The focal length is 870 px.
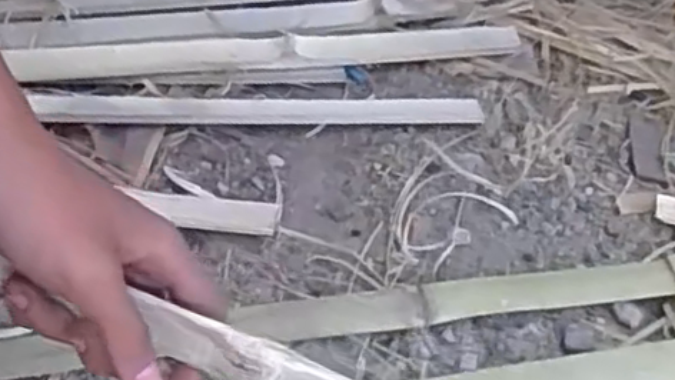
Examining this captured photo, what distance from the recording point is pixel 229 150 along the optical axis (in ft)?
2.083

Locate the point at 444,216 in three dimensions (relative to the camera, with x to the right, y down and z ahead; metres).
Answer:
(0.075, 0.018, 0.613)

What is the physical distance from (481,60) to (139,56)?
10.57 inches

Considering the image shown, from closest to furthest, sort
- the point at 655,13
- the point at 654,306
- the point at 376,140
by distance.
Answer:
the point at 654,306
the point at 376,140
the point at 655,13

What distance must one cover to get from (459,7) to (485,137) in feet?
0.420

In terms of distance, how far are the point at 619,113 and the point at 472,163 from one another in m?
0.136

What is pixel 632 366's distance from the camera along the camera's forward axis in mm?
527

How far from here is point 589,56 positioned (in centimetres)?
69.9

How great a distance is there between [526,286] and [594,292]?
0.043 meters

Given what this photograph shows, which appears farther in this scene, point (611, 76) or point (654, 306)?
point (611, 76)

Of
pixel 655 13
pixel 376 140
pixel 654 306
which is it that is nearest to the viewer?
pixel 654 306

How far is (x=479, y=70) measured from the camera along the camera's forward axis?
69.2cm

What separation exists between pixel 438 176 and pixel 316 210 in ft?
0.294

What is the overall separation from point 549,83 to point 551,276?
0.190 m

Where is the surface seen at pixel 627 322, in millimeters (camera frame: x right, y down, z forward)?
(190, 87, 576)

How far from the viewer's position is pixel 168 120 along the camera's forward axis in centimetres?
62.7

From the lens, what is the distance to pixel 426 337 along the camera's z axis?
1.809ft

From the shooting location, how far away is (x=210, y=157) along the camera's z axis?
63.3 cm

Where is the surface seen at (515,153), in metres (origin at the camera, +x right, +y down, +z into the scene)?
(0.132, -0.027, 0.645)

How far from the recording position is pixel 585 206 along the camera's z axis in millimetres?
627

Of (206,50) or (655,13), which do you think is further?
(655,13)

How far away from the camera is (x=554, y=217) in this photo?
2.036ft

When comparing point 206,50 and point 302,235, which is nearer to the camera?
point 302,235
